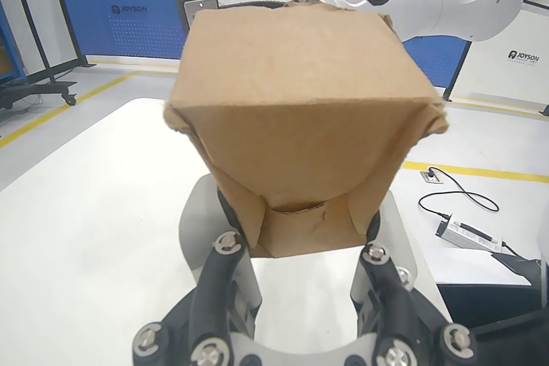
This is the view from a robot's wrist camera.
### how far away is the cardboard @ [303, 106] from the camera in this shot
About 58 mm from the camera.

### What's the cardboard @ [303, 106]'s width?
Around 69 mm, I'd say.

